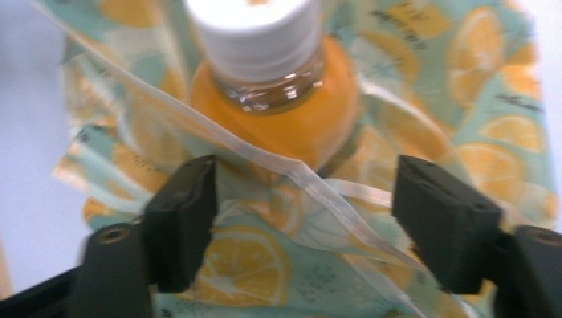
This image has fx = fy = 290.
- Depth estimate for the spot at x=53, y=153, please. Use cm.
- 24.8 centimetres.
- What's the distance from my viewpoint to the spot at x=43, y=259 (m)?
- 0.221 metres.
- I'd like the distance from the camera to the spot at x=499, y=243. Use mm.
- 65 millimetres.
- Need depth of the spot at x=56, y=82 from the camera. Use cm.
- 27.1 centimetres.
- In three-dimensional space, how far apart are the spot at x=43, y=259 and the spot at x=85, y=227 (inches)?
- 1.5 inches.
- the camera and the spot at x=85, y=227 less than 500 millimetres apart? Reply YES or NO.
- YES.
